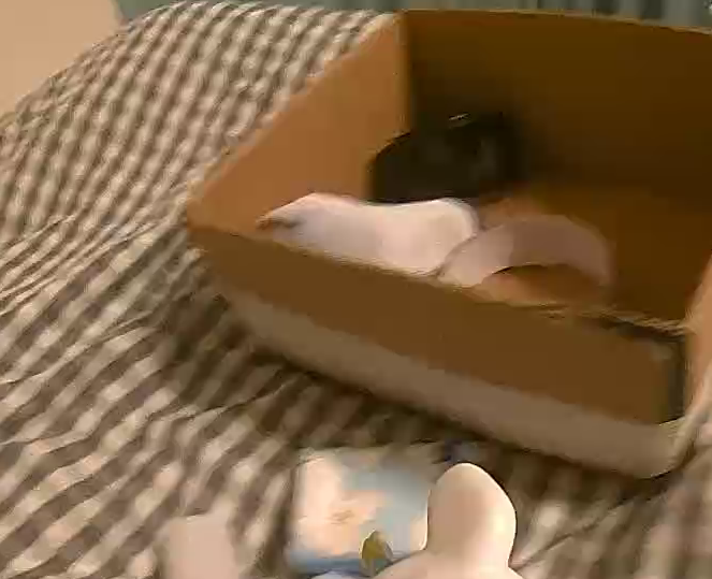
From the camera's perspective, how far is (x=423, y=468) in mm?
249

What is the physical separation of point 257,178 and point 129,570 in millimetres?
183

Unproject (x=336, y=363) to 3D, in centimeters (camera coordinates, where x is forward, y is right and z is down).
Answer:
(29.0, -0.9, 3.2)

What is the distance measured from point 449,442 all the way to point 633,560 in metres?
0.092

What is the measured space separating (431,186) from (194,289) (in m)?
0.140

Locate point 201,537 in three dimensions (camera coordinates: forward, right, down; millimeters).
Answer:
(245, -64, 94)

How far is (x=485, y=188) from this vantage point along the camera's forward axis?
0.364 meters

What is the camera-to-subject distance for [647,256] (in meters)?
0.313

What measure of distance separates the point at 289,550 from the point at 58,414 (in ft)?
0.450

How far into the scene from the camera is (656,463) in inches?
8.51

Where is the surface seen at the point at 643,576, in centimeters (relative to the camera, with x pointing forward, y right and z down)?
(18.3, 9.1, 9.1)

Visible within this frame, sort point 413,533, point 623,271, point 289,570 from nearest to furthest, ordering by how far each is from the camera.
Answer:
point 413,533, point 289,570, point 623,271

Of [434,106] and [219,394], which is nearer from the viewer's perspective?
[219,394]

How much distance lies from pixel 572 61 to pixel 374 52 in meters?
0.106

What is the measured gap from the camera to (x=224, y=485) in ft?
0.911

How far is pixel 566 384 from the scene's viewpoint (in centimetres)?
20.4

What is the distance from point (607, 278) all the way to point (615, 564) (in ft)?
0.495

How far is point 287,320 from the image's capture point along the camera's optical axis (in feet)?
0.939

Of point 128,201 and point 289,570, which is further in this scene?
point 128,201

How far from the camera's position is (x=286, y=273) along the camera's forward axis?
0.839 ft

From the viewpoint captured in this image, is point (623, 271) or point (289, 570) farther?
point (623, 271)

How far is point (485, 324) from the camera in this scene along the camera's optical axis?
8.07 inches

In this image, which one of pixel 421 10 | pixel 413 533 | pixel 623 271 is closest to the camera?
pixel 413 533
